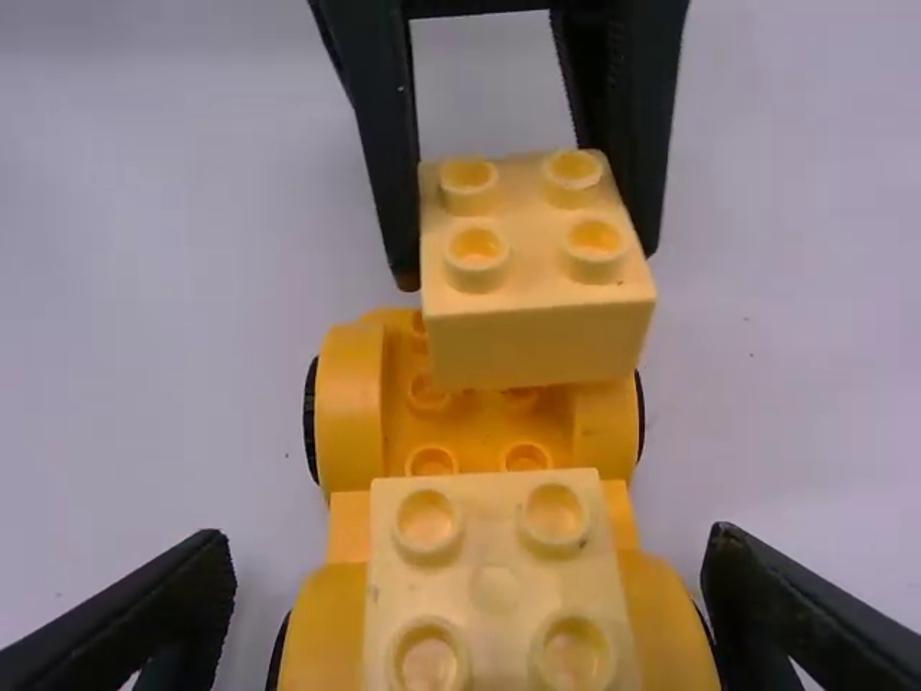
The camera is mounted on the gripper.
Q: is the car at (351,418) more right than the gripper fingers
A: No.
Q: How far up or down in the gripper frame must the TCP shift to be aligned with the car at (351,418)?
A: 2.1 cm up.
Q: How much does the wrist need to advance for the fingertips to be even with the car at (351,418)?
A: 1.2 cm forward.
